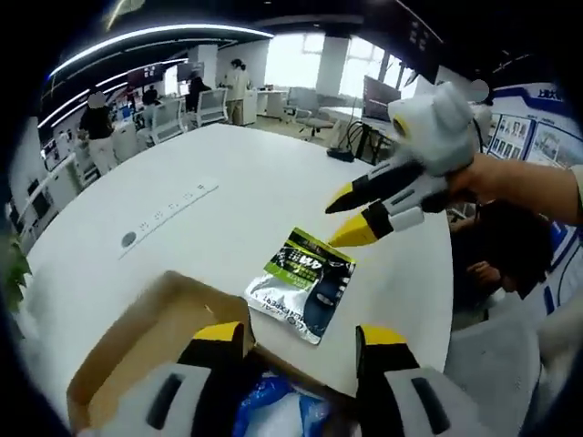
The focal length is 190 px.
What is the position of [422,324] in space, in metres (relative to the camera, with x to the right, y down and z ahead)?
(0.192, 0.138, 0.237)

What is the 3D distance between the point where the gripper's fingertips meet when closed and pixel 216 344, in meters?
0.06

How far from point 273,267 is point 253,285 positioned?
0.141 ft

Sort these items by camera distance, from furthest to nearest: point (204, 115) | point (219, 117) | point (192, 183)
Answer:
point (219, 117) > point (204, 115) > point (192, 183)

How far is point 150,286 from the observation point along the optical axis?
17.8 centimetres

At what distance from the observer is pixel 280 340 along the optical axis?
20.9 centimetres

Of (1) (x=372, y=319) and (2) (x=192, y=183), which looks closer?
(1) (x=372, y=319)

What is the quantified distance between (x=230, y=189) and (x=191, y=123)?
249.2 centimetres

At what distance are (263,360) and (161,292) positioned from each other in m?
0.16

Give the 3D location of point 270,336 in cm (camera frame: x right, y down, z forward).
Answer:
(-3.8, 12.1, 21.2)

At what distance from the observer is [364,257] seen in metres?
0.32

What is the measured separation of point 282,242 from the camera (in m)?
0.32

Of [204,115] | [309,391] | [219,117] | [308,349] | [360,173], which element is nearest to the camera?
[309,391]

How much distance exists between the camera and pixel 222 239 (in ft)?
1.01

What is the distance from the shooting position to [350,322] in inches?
9.27

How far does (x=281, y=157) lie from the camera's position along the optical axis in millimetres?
560

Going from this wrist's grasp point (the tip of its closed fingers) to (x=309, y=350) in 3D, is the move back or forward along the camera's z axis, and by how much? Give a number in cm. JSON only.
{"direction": "forward", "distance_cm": 8.1}

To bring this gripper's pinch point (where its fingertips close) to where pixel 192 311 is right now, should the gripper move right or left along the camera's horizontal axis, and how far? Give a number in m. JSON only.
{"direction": "left", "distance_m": 0.120}

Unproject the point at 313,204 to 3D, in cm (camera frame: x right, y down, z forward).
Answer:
(2.8, -7.1, 40.6)

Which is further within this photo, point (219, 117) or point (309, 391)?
point (219, 117)

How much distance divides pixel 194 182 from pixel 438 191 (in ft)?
1.63

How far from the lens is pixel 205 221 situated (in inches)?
13.09

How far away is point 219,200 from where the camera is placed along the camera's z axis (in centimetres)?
38.0

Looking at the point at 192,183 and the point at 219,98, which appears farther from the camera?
the point at 219,98

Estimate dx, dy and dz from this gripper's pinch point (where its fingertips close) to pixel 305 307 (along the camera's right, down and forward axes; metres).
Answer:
(0.009, 0.043, 0.120)

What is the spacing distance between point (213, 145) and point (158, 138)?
1885 millimetres

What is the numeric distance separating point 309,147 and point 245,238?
1.677ft
